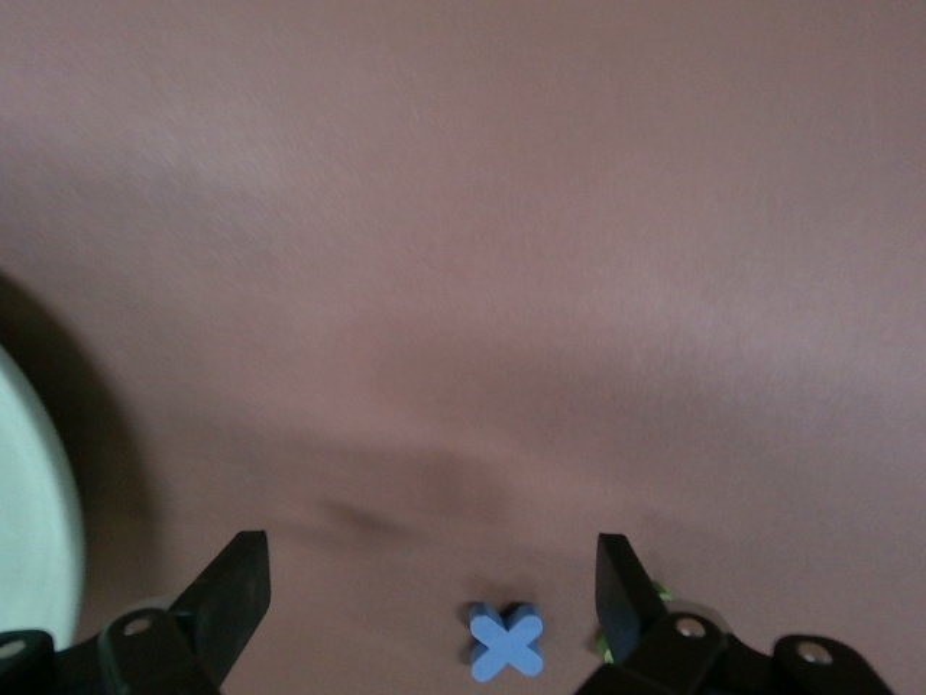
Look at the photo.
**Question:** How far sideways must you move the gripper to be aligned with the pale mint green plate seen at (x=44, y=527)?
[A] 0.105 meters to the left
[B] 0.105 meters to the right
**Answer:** A

